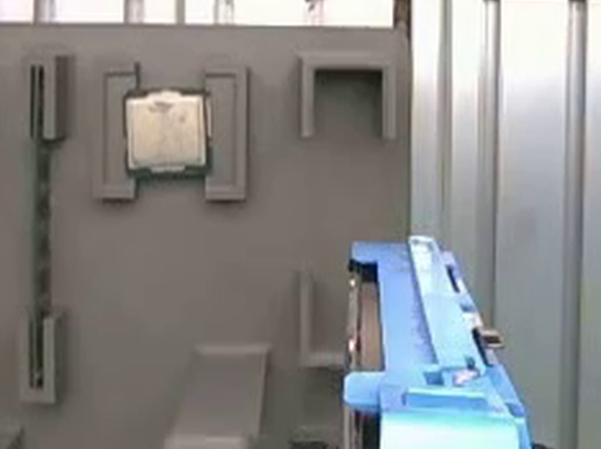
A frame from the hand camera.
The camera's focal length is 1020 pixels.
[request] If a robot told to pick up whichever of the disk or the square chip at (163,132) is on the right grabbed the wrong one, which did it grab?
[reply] the square chip
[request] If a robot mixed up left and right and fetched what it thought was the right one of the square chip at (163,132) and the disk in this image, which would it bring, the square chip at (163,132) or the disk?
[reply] the square chip
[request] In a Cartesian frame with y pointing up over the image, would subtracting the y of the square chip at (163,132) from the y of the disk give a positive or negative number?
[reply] negative
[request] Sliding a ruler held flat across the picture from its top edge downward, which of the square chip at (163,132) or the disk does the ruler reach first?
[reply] the square chip
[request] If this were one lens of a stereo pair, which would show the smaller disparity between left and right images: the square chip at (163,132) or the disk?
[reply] the square chip
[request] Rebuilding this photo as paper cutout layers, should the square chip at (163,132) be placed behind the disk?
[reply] yes
